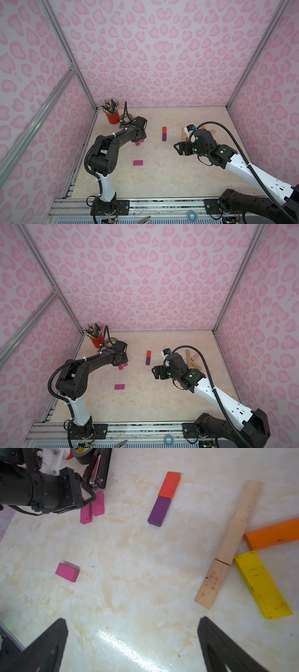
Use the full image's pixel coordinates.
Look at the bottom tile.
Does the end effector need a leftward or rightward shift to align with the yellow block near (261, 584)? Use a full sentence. For alignment with the yellow block near (261, 584), the direction of travel is right.
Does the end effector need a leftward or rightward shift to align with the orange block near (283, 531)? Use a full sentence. For alignment with the orange block near (283, 531), the direction of travel is right.
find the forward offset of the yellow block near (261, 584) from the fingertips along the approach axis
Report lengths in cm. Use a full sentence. The forward distance from the fingertips along the tool axis to the yellow block near (261, 584) is 10.5cm.
